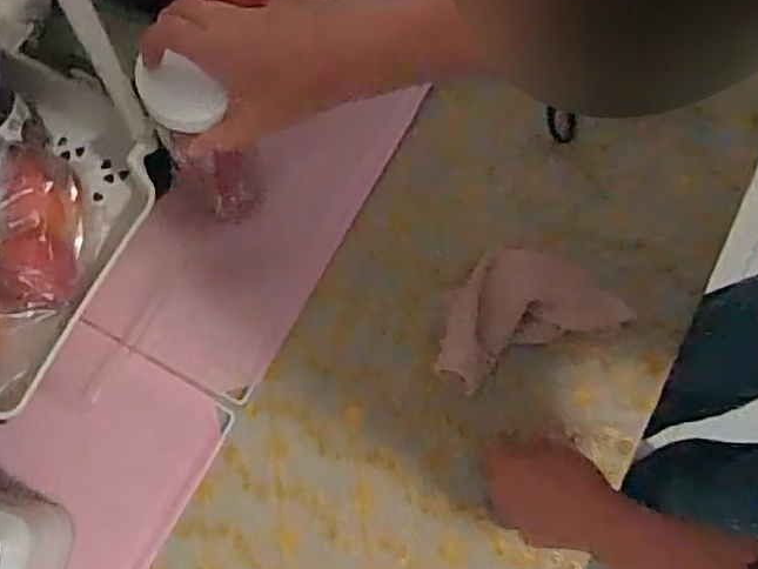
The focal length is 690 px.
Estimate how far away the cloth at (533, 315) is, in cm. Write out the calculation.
Endpoints: (437, 369), (610, 292)
Physical size ≈ 17.0 cm
Apparent size = √((610 − 437)² + (369 − 292)²) = 189 px
Distance from the camera = focal length × physical size ÷ apparent size = 690 × 17.0 ÷ 189 = 62.1 cm
